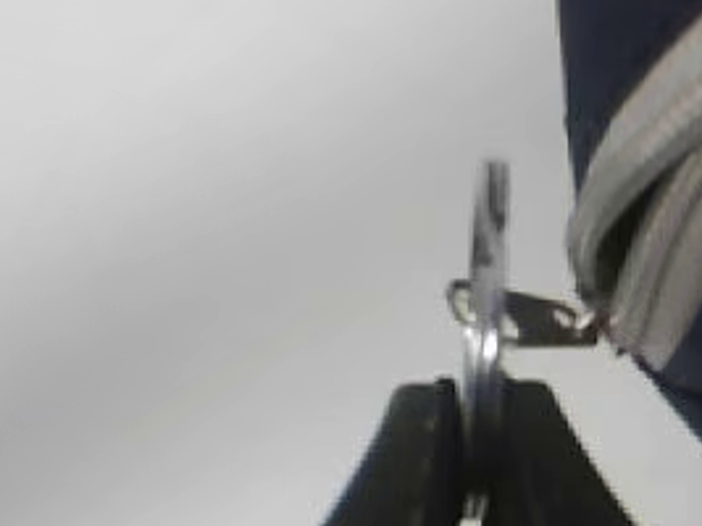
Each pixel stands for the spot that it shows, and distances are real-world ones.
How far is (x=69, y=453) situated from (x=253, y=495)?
4.6 centimetres

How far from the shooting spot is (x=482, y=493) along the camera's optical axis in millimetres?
101

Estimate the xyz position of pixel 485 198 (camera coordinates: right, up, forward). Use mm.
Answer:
(31, 15, 297)

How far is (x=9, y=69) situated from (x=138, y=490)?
0.116 meters

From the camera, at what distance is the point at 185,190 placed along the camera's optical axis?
1.049ft

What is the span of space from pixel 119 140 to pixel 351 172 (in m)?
0.061

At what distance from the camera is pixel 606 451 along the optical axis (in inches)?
10.97

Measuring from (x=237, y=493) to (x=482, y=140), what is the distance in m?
0.098

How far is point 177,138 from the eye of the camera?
1.064 ft

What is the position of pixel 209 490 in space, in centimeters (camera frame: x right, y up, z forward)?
(-3.2, -5.1, 30.0)

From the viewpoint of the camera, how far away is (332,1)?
0.323 metres

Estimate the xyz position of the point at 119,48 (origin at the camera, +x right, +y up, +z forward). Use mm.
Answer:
(-59, 55, 335)

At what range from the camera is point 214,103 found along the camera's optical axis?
324 mm

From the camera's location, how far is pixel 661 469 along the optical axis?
274 mm

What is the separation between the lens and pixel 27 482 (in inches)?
12.26

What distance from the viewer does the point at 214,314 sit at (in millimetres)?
310

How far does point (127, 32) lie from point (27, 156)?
4.0cm

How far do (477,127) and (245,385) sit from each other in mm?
81
